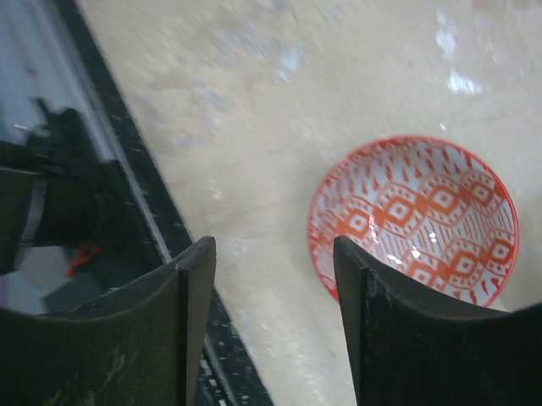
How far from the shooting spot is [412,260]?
0.760 ft

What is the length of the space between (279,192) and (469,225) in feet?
0.461

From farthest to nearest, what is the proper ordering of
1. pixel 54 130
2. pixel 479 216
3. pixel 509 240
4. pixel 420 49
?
pixel 54 130, pixel 420 49, pixel 479 216, pixel 509 240

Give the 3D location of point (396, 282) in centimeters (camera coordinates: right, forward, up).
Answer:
(3.3, 9.1, -2.1)

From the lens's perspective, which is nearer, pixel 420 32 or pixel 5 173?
pixel 5 173

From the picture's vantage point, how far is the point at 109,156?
0.317m

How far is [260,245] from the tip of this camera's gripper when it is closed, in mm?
130

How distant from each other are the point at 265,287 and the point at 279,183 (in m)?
0.086

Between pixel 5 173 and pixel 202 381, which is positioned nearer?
pixel 5 173

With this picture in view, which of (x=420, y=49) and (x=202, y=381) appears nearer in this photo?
(x=420, y=49)

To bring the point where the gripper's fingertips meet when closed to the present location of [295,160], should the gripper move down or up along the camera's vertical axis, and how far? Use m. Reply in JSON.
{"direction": "up", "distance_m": 0.055}

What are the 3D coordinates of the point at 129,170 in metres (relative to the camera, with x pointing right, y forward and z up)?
(-0.141, 0.316, 0.035)

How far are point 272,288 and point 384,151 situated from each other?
0.455 ft

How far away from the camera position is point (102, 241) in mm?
303

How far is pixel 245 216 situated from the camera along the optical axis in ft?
0.926

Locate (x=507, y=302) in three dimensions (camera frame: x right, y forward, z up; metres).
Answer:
(0.163, 0.231, -0.067)

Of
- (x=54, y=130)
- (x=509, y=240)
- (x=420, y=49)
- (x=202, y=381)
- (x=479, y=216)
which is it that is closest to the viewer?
(x=509, y=240)

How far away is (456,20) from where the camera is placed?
249mm

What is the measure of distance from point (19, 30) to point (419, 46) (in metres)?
0.400

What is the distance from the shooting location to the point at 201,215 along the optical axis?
0.958 ft

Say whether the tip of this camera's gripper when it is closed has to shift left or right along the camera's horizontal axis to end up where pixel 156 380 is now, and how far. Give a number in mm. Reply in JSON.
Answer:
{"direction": "left", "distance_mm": 27}

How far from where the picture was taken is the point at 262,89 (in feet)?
0.933

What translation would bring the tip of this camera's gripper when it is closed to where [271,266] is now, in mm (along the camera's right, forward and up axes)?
(-3, 125, -32)

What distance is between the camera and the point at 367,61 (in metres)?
0.264

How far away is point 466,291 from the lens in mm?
200

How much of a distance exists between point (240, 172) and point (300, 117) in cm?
6.8

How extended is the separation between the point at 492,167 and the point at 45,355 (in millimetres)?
274
